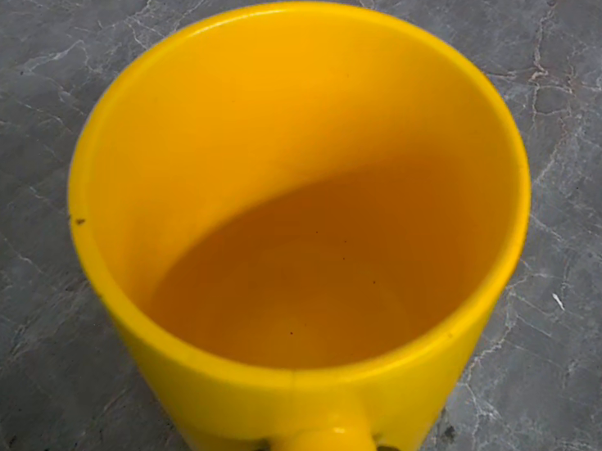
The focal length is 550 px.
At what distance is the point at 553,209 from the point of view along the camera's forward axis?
0.228m

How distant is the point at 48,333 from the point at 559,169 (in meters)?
0.212

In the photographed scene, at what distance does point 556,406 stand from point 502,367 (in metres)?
0.021

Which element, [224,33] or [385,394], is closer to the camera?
[385,394]

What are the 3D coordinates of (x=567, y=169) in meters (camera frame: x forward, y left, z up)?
(0.241, -0.121, 0.025)

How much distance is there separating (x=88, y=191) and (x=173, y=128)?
0.095 feet

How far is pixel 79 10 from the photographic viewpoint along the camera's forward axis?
0.250 m

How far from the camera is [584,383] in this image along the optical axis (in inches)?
7.62

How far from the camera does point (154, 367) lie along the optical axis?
0.085m

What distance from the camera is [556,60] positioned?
0.906ft

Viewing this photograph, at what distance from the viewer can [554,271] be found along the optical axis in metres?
0.214

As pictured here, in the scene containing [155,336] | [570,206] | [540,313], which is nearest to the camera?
[155,336]

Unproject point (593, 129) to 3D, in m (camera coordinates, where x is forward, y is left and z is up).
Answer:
(0.255, -0.141, 0.044)

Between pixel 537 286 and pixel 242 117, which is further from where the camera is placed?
pixel 537 286

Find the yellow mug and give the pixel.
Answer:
(299, 221)

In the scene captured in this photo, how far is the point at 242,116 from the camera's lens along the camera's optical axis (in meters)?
0.129

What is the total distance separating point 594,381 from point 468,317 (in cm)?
14.3

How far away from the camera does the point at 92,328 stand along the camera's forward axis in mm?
182
